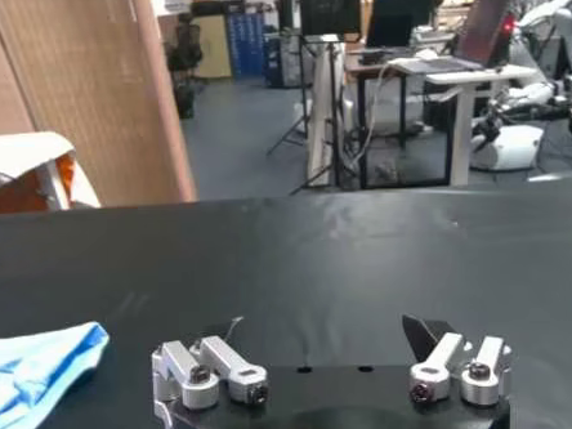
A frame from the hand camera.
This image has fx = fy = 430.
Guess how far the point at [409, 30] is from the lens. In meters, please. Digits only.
3.098
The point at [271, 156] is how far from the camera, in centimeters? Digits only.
350.6
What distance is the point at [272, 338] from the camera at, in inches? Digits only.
14.3
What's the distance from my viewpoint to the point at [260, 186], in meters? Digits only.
2.946
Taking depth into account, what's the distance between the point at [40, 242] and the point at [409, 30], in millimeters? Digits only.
3121
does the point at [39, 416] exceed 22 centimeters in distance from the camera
yes
